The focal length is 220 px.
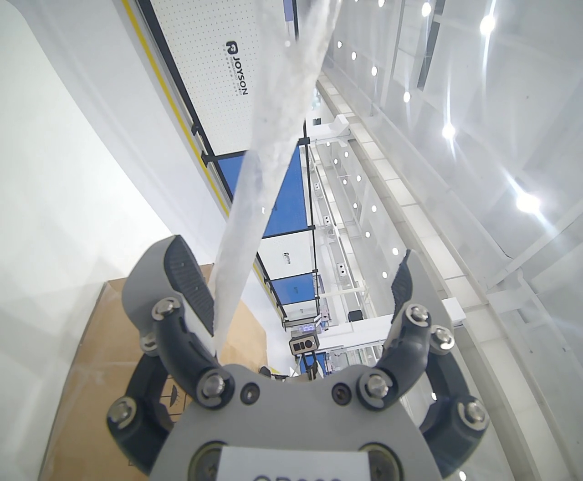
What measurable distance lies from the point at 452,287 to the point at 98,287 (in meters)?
6.35

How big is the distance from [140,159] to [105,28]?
75.2cm

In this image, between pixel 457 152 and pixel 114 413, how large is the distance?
21.946 ft

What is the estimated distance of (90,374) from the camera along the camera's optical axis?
21.4 centimetres

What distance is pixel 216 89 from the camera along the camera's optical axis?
1844 millimetres

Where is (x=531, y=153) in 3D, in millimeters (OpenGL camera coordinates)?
(4213, 1575, -3565)

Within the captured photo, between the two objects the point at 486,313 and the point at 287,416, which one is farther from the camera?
the point at 486,313

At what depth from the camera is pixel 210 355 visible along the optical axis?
73 millimetres

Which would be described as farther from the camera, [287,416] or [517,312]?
[517,312]

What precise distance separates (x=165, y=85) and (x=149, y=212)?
1.95 m

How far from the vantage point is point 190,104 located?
6.281 feet

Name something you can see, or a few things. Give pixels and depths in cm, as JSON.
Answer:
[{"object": "pale grey base plate", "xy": [292, 410], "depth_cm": 5.7}, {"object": "white label", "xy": [294, 465], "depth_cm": 4.6}]

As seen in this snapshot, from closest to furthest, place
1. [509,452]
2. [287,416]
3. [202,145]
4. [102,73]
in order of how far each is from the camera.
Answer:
[287,416] → [102,73] → [202,145] → [509,452]

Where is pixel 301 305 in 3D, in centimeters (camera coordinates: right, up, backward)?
(8.0, -164.0, -543.7)

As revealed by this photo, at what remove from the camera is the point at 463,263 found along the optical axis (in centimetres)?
526.6

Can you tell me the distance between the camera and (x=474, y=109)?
4441mm

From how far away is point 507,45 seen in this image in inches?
137.50

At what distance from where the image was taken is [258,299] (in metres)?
3.76
